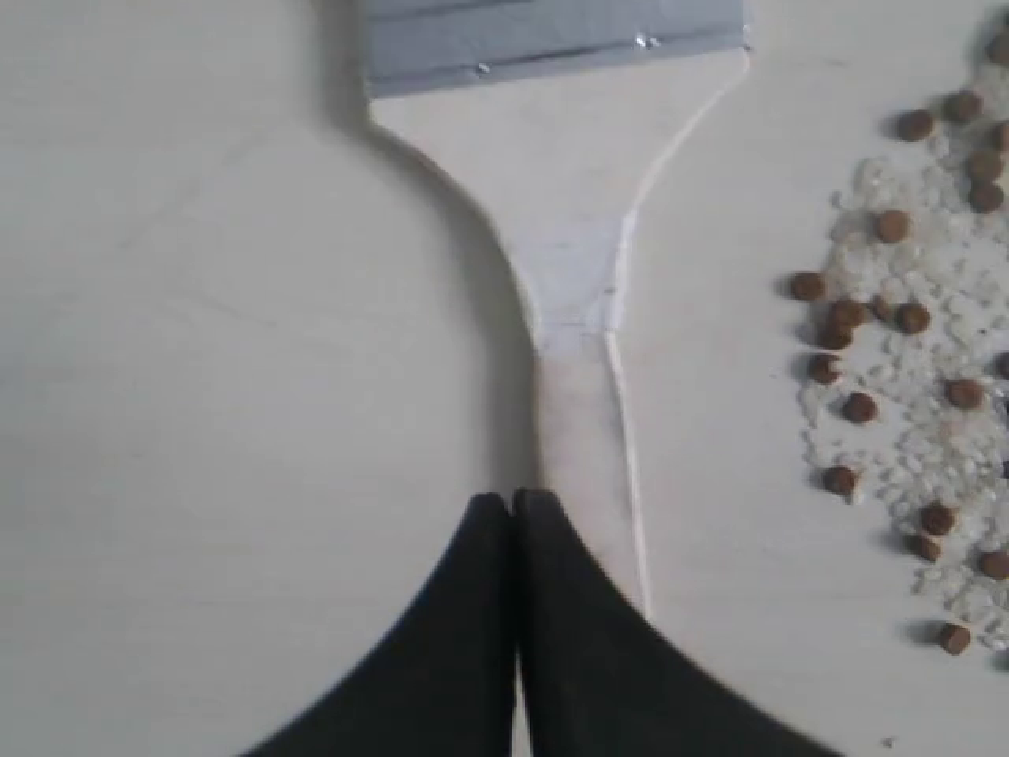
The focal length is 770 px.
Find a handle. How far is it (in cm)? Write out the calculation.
Position in the image: (587, 456)
Opposite edges: (544, 483), (633, 471)
Apparent size = sqrt((633 - 544)^2 + (483 - 471)^2) = 90 px
True size ≈ 2.3 cm
Depth = focal length * true size / apparent size = 770 * 2.3 / 90 = 19.7 cm
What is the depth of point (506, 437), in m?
0.210
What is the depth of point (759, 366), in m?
0.200
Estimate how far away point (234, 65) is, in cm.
20.7
